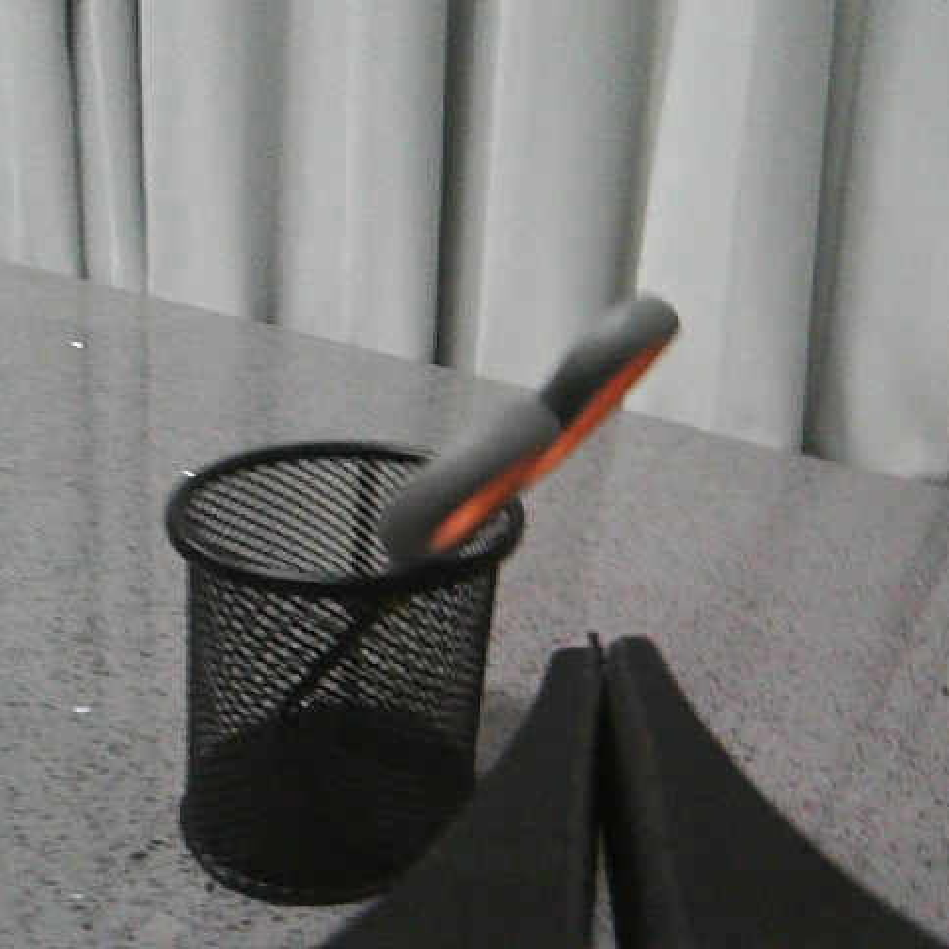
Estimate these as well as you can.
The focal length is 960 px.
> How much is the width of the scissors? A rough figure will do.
About 15 millimetres, judging by the image.
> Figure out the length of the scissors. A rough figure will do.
Roughly 73 millimetres.
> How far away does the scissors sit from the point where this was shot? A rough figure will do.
The camera is 176 millimetres from the scissors.
